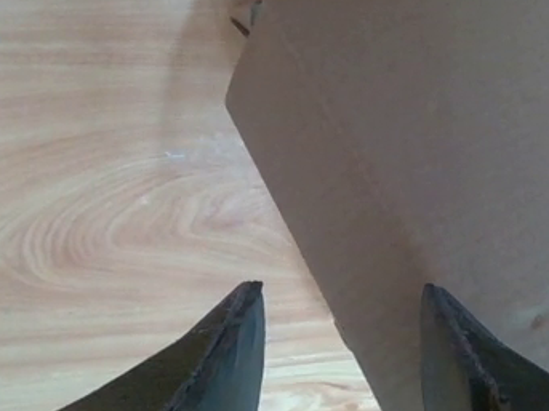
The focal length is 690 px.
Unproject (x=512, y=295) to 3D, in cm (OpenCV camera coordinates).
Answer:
(5.3, 2.0, 15.0)

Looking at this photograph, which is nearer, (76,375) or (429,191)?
(429,191)

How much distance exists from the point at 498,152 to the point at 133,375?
10.9 centimetres

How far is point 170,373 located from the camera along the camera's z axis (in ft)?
0.31

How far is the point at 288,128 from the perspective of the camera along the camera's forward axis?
190 mm

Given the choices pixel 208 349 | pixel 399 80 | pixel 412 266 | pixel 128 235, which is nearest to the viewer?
pixel 208 349

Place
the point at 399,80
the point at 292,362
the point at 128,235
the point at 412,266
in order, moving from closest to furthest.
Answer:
the point at 412,266, the point at 399,80, the point at 128,235, the point at 292,362

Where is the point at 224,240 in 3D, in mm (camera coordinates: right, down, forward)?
(-18, 13, 259)

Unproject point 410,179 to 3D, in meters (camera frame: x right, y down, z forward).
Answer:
(0.033, -0.006, 0.164)

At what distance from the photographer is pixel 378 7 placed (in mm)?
189

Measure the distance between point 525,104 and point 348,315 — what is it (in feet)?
0.23

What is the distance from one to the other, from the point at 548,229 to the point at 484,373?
0.08m

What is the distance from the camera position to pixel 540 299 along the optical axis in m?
0.15

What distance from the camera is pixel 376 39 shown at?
184mm

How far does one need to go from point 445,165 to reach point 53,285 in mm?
146

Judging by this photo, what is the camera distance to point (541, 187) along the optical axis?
16.2 centimetres

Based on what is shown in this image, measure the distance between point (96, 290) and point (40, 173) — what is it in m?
0.05

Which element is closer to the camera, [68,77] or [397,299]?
[397,299]

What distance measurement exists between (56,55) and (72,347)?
106 mm

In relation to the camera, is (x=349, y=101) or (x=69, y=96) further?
(x=69, y=96)

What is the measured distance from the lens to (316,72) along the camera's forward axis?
7.07 inches

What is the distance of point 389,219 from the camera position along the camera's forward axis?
0.16m

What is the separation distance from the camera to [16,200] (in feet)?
0.75
